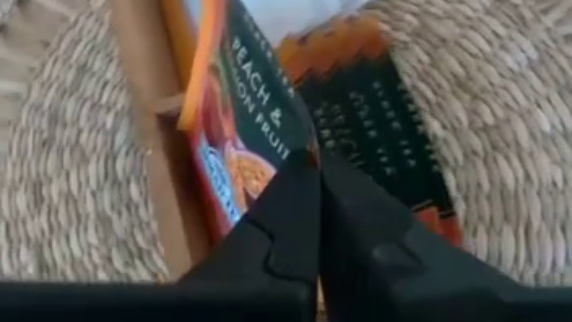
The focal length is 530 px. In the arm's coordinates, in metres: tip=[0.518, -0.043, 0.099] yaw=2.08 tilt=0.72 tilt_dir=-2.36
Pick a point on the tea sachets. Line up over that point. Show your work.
Tea sachets: pixel (252, 106)
Going straight down, the gripper lands at: (359, 230)
Offset right in the image ≈ -0.018 m
Offset up in the image ≈ 0.023 m
Image right, in the arm's axes = (cos(yaw), sin(yaw)) = (cos(2.08), sin(2.08)) = (-0.487, 0.873)
Image up, in the arm's axes = (-sin(yaw), cos(yaw)) = (-0.873, -0.487)
Move = offset right * image right + offset up * image up = -0.018 * (-0.487, 0.873) + 0.023 * (-0.873, -0.487) = (-0.011, -0.027) m
New position = tip + move = (0.518, -0.043) + (-0.011, -0.027) = (0.507, -0.070) m
Length of the move = sqrt((-0.011)^2 + (-0.027)^2) = 0.029 m
Already lined up (within 0.02 m)? 0.029 >= 0.02, so no
